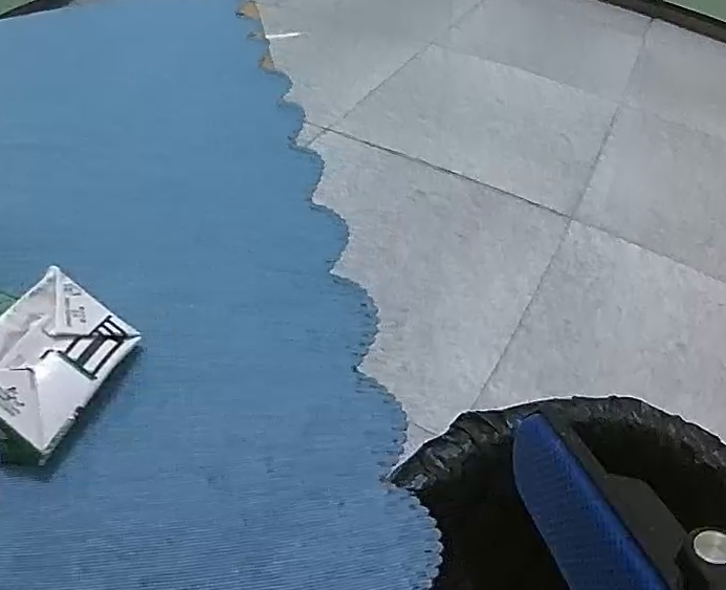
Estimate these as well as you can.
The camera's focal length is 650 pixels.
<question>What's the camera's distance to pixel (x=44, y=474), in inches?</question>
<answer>Depth: 6.1in.</answer>
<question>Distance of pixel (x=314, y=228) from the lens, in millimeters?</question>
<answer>Somewhere near 220mm.</answer>
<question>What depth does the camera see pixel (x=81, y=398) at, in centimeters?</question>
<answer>Estimated at 16.4cm.</answer>
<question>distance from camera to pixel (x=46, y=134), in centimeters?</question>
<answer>26.8cm.</answer>
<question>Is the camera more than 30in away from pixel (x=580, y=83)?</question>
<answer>Yep.</answer>
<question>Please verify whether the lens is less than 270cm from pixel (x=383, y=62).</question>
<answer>Yep.</answer>
